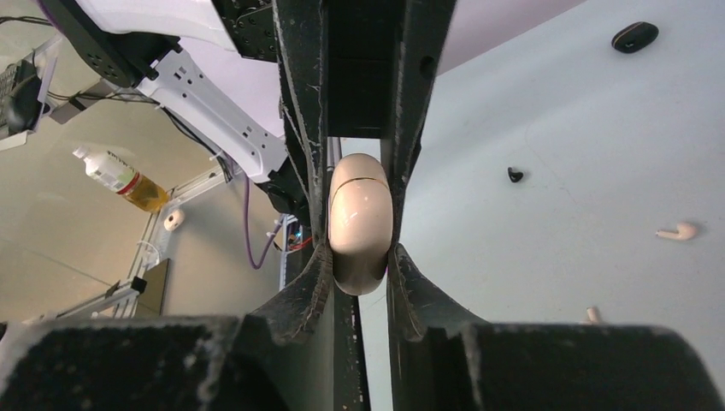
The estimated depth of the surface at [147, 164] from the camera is 103.1 centimeters.
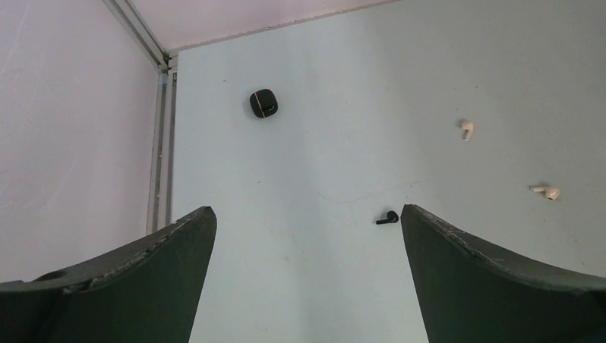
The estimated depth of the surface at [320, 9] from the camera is 65.9 centimeters.
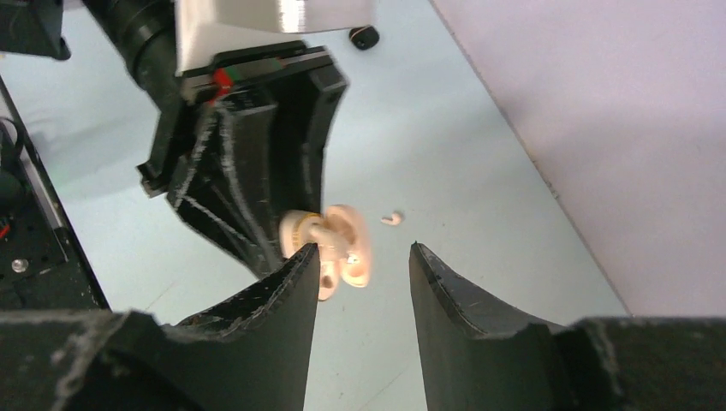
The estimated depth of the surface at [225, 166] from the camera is 15.4 centimeters.
